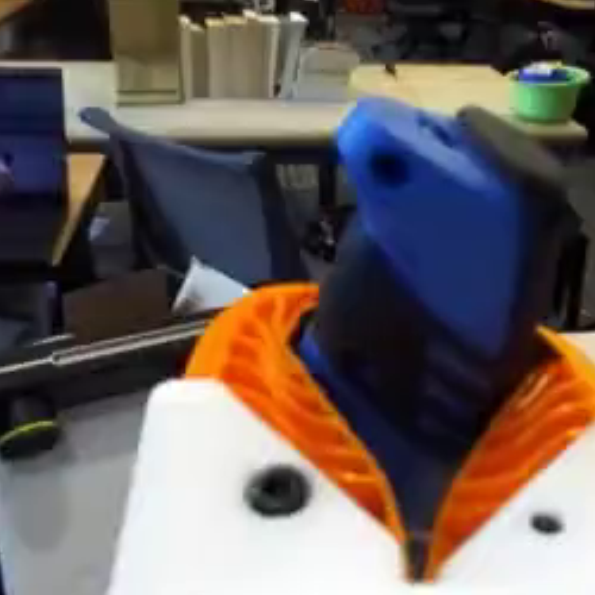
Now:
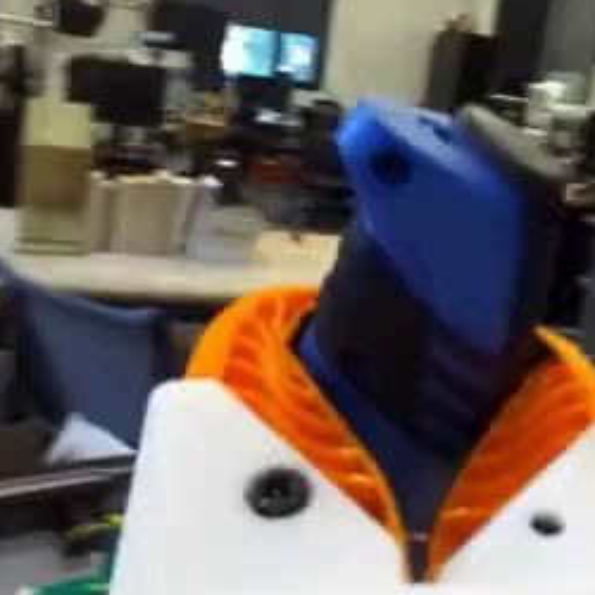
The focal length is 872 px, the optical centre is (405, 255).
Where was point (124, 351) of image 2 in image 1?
[234, 197]
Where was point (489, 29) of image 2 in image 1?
out of view
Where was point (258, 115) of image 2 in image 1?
out of view
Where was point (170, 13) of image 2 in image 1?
out of view
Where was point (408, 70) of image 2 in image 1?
out of view
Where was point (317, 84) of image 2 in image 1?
out of view
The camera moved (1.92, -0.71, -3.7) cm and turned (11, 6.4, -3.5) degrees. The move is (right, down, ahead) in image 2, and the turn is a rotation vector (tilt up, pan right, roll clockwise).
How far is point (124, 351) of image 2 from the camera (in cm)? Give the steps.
Match in image 1: (234, 197)
Lens distortion: small
Corrected for the turn = (234, 197) rotated by (-11, -6.4, 3.5) degrees = (128, 352)
Parallax in x = 128 - 124 = 4 px, too small to triangulate
Depth ≈ 147.2 cm
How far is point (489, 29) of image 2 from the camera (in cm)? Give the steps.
Match in image 1: out of view, so can't triangulate
Depth ≈ 700.0 cm
